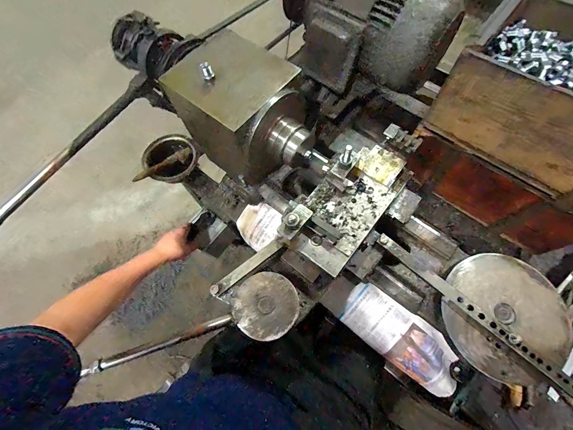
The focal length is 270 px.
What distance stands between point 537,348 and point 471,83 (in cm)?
41.2

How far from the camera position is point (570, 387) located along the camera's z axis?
1.205 feet

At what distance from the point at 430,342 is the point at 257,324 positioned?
33.2cm

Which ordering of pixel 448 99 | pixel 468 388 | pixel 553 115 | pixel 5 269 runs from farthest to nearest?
pixel 5 269
pixel 468 388
pixel 448 99
pixel 553 115

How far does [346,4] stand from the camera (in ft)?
1.769

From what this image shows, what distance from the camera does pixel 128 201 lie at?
5.312 ft

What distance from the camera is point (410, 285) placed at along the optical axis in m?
0.475

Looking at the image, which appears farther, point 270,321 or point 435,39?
point 435,39

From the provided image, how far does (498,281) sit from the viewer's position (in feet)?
1.437

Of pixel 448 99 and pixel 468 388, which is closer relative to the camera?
pixel 448 99

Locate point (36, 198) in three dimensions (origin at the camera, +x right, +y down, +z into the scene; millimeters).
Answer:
(-1292, -86, 1446)

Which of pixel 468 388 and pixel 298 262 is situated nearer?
pixel 298 262

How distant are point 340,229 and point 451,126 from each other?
28.2 centimetres

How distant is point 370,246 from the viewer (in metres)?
0.471

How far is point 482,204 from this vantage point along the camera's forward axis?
584mm

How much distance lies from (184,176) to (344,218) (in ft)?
1.446

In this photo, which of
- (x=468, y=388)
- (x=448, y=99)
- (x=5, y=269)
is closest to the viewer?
(x=448, y=99)

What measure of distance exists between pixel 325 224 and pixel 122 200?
1.577 meters

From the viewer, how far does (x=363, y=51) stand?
1.819 feet

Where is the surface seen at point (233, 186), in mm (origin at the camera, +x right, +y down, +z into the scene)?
(-136, -73, 705)

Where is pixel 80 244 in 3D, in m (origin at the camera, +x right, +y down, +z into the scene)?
(-1.156, 0.169, 1.564)

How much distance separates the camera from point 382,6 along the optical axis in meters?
0.521

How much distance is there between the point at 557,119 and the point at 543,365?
350mm
